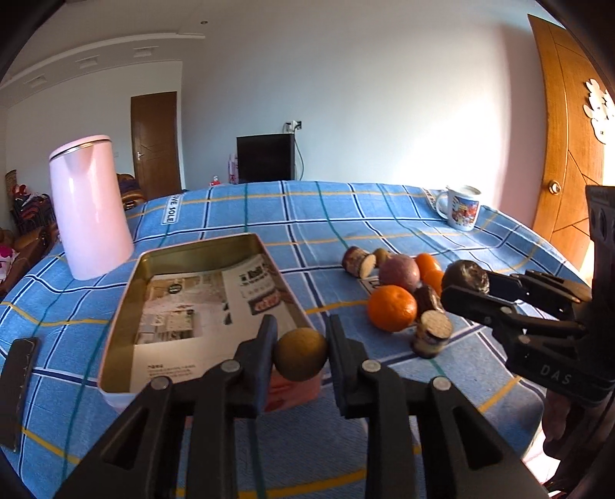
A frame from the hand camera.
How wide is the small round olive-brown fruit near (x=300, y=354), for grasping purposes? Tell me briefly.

roughly 0.024 m

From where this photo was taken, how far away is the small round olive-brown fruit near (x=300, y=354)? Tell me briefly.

Roughly 0.097 m from the viewpoint.

